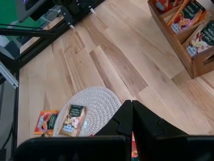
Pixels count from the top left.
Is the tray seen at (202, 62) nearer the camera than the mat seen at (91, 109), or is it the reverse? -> tray
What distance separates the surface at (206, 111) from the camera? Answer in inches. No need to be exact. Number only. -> 9
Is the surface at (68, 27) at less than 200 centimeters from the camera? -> yes
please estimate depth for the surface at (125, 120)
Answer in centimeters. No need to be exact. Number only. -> 7
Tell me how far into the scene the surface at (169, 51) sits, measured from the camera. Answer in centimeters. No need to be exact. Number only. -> 33
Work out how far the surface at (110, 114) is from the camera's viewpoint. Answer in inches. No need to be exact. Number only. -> 13
